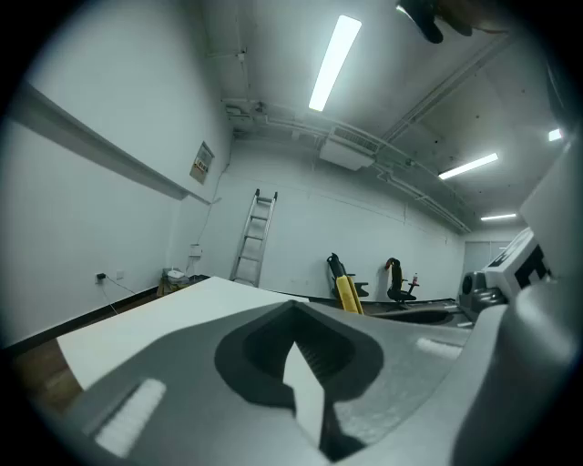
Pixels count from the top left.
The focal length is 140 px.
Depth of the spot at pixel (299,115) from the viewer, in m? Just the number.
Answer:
2.191
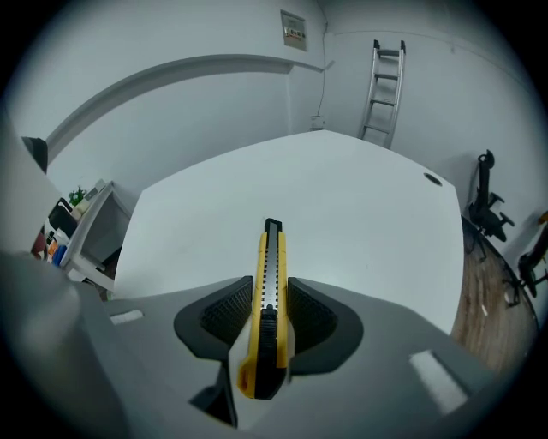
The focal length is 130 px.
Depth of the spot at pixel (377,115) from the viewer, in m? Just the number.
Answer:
1.335
